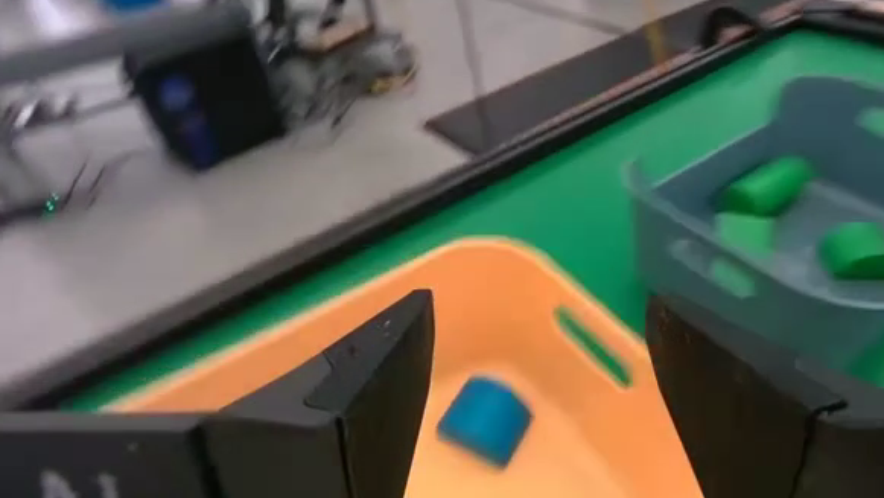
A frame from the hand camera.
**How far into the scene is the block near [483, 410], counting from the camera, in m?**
0.241 m

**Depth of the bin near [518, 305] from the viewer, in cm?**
24.7 cm

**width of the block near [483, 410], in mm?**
39 mm

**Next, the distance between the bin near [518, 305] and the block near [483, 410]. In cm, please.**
5.4 cm

